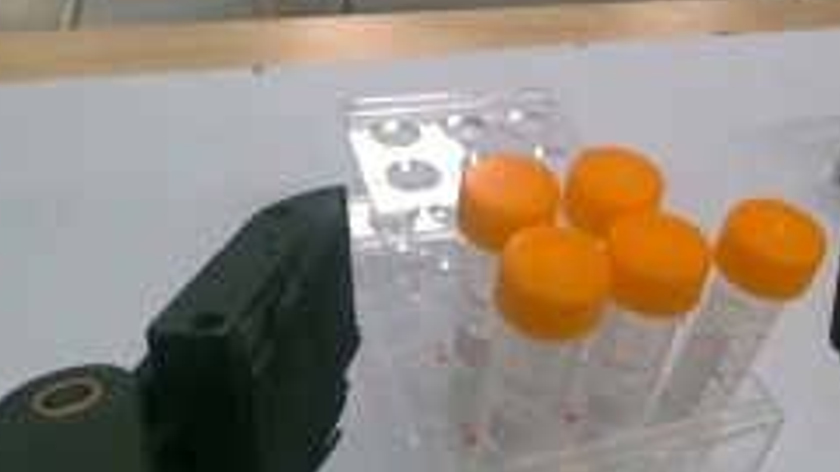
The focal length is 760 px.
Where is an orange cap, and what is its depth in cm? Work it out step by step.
Pixel: (551, 288)
Opposite edges: (498, 271), (608, 293)
Span in pixels = √((608 - 498)² + (293 - 271)²) = 112 px
Real span ≈ 2.0 cm
Depth = focal length × real span / span in pixels = 760 × 2.0 / 112 = 13.6 cm
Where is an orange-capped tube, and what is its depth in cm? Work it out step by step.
Pixel: (614, 183)
Opposite edges: (565, 194), (663, 194)
Span in pixels = 663 - 565 = 98 px
Real span ≈ 2.1 cm
Depth = focal length × real span / span in pixels = 760 × 2.1 / 98 = 16.3 cm
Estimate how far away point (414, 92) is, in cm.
41.4
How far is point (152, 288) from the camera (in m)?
0.283
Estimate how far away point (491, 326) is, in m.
0.168
